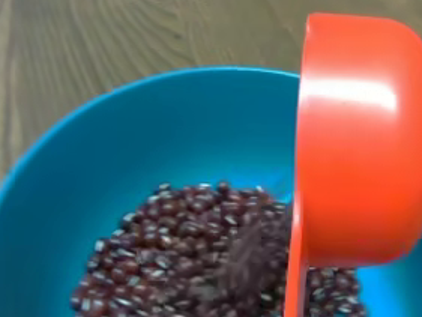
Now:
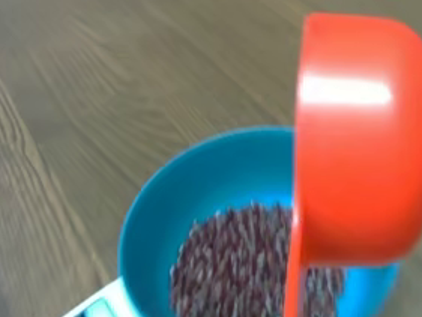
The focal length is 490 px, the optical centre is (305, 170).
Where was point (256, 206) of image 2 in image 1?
[263, 195]
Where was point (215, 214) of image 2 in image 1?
[199, 184]
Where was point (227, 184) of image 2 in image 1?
[234, 146]
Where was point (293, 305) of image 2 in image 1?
on the gripper
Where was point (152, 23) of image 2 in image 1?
out of view
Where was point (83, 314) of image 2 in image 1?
out of view
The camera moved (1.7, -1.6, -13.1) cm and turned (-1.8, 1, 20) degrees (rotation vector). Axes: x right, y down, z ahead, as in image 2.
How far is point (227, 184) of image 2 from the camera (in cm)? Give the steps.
In image 1: (234, 146)
Lens distortion: small
Corrected for the turn = (234, 146) rotated by (1.8, -1, -20) degrees = (219, 158)
Shift in y = 158 - 184 = -26 px
Pixels from centre = 158 - 170 = -12 px
Depth = (focal length × move down - pixels from centre × move ahead) / shift = (490 × (-1.6) - (-12) × (-13.1)) / (-26) = (-784 - 157.2) / (-26) = -941.2 / (-26) = 36.2 cm
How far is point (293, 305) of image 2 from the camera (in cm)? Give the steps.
In image 1: it moves with the camera, so can't triangulate
Depth by eye ≈ 8.5 cm
